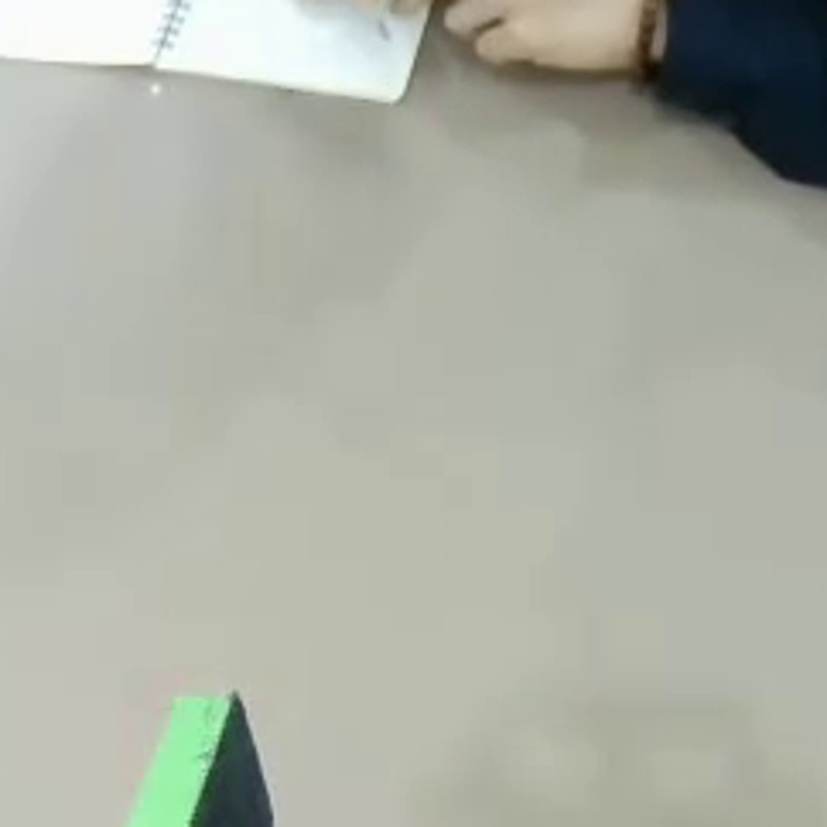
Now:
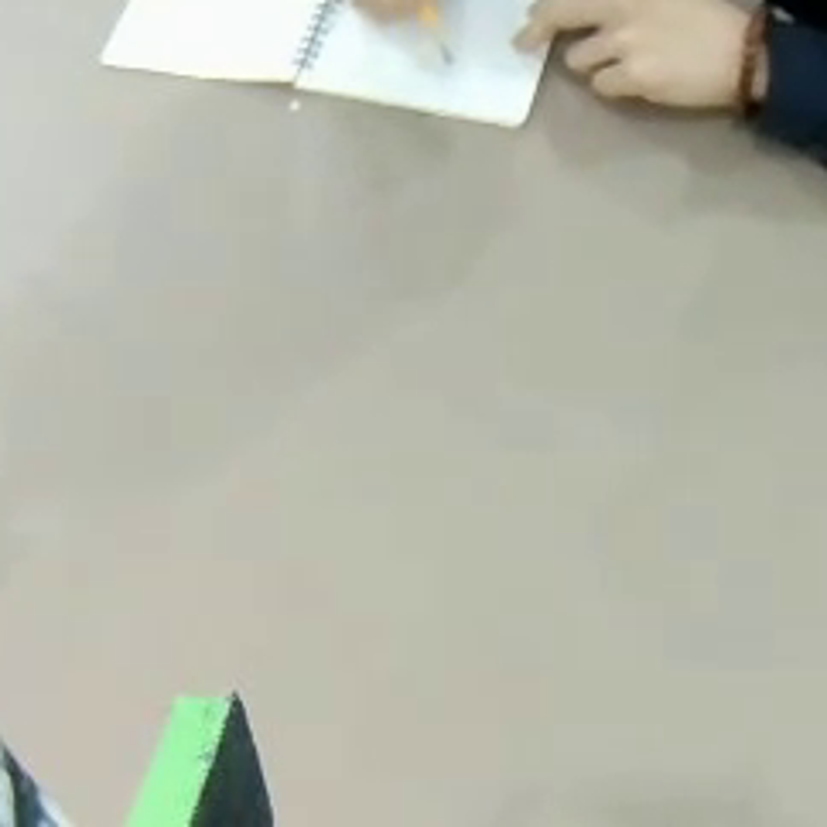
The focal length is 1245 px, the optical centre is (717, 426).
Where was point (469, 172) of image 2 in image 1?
[344, 155]
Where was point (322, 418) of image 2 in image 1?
[191, 437]
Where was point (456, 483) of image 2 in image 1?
[335, 505]
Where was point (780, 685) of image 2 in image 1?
[696, 719]
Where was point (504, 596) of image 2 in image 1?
[391, 629]
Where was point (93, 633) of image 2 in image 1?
out of view
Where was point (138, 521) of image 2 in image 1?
[3, 556]
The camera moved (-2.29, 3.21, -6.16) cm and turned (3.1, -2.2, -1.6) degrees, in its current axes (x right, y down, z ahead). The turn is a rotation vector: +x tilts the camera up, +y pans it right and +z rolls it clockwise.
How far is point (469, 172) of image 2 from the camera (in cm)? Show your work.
In image 1: (344, 155)
Lens distortion: too large to triangulate
Depth ≈ 66.7 cm
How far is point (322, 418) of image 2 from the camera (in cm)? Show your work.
In image 1: (191, 437)
Lens distortion: too large to triangulate
Depth ≈ 61.9 cm
